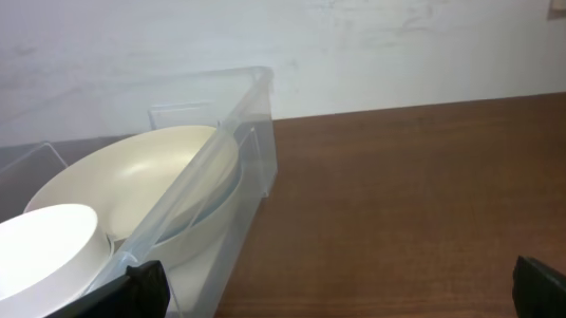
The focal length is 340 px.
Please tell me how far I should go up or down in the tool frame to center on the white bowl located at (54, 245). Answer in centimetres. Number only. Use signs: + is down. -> +6
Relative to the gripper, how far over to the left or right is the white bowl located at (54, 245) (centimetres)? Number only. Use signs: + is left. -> +16
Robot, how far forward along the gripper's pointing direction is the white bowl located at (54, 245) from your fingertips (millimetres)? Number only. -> 79
